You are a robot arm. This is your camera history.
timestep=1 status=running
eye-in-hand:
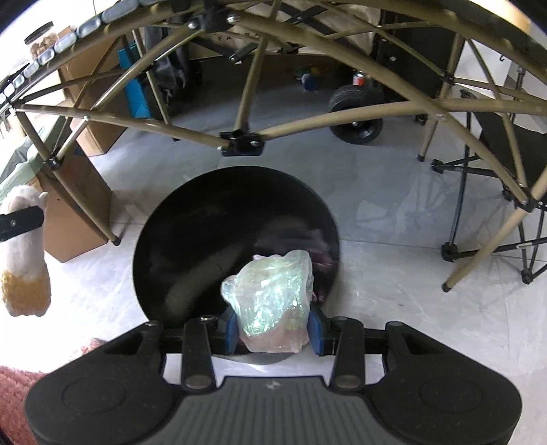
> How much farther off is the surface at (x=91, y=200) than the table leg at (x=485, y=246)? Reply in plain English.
Taking the table leg at (x=485, y=246) as the reference, the surface at (x=91, y=200) is farther away by 8.9 inches.
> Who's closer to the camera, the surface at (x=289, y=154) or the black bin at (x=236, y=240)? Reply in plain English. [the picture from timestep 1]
Of the surface at (x=289, y=154) and the black bin at (x=236, y=240), the camera is closer to the black bin at (x=236, y=240).
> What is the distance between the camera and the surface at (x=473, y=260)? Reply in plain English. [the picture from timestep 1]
The surface at (x=473, y=260) sits 14.3 inches from the camera.
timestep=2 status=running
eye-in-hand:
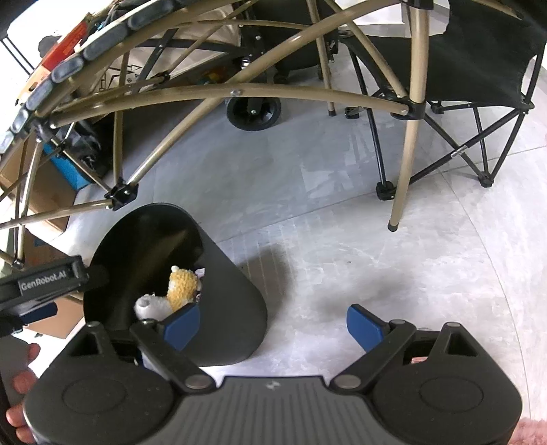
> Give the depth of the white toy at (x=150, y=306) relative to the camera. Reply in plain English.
Seen from the camera, the white toy at (x=150, y=306) lies at a depth of 15.1 inches.
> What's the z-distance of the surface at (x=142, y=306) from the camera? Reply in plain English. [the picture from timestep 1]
Along the camera's viewing axis, the surface at (x=142, y=306) is 8.6 inches out.
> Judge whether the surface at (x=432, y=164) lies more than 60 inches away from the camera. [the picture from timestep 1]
no
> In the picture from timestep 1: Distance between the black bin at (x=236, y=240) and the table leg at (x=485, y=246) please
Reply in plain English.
Measured point to point, the black bin at (x=236, y=240) and the table leg at (x=485, y=246) are 17.1 inches apart.
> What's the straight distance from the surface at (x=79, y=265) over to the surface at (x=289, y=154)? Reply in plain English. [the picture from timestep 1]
As the crow flies, the surface at (x=79, y=265) to the surface at (x=289, y=154) is 27.5 inches.
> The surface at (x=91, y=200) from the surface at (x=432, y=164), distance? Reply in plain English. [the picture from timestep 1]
The vector from the surface at (x=91, y=200) to the surface at (x=432, y=164) has a length of 39.7 inches.
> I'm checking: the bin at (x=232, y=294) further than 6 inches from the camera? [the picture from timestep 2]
yes
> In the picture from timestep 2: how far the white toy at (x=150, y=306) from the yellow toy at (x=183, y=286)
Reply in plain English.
The estimated distance from the yellow toy at (x=183, y=286) to the white toy at (x=150, y=306) is 2.8 inches.
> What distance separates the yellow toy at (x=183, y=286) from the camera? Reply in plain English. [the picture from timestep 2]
The camera is separated from the yellow toy at (x=183, y=286) by 16.8 inches.
